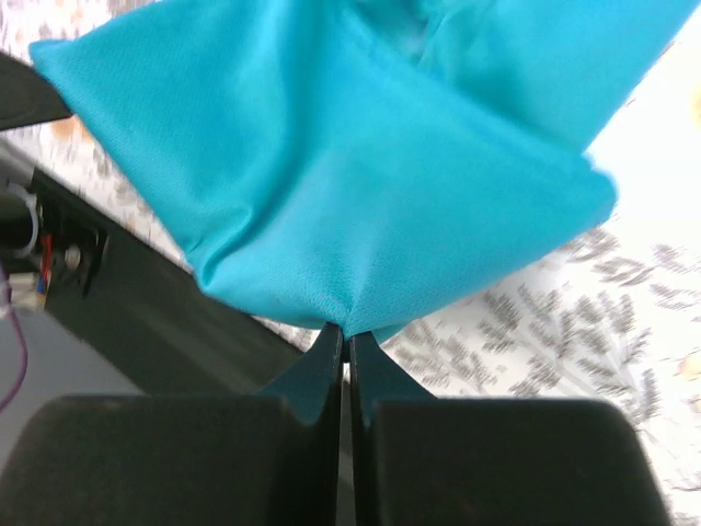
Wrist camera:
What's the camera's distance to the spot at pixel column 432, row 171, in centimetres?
Approximately 20.1 centimetres

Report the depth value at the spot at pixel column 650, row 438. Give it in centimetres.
Approximately 22.0 centimetres

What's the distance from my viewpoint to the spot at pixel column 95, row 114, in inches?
Approximately 6.6 inches

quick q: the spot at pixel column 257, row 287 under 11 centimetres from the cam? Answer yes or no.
No

